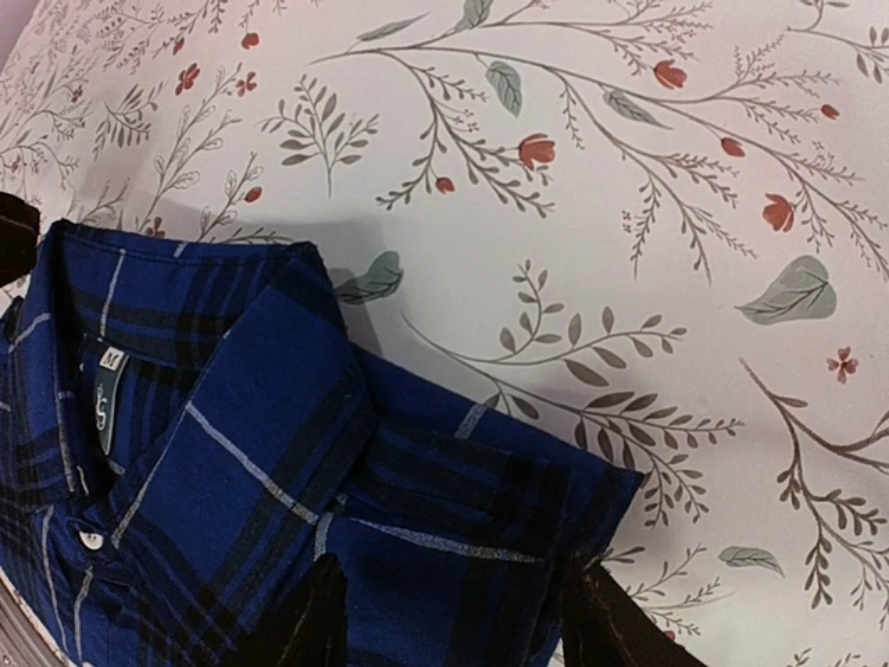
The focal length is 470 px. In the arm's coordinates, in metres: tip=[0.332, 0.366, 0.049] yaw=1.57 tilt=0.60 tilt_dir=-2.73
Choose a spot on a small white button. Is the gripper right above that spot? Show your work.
Small white button: pixel (90, 539)
Going straight down, the gripper lands at: (456, 569)
Offset right in the picture: about -0.131 m
Offset up in the picture: about -0.015 m (as if seen from straight overhead; perspective puts the point's pixel above the landing spot)
Picture right, in the arm's axes = (cos(yaw), sin(yaw)) = (cos(1.57), sin(1.57)) = (0.001, 1.000)
Picture up, in the arm's axes = (-sin(yaw), cos(yaw)) = (-1.000, 0.001)
Move = offset right * picture right + offset up * picture up = -0.131 * (0.001, 1.000) + (-0.015) * (-1.000, 0.001) = (0.015, -0.131) m
New position = tip + move = (0.332, 0.366) + (0.015, -0.131) = (0.347, 0.235) m
Distance to move = sqrt(0.015^2 + (-0.131)^2) = 0.132 m
Lined up (within 0.02 m)? 0.132 >= 0.02, so no
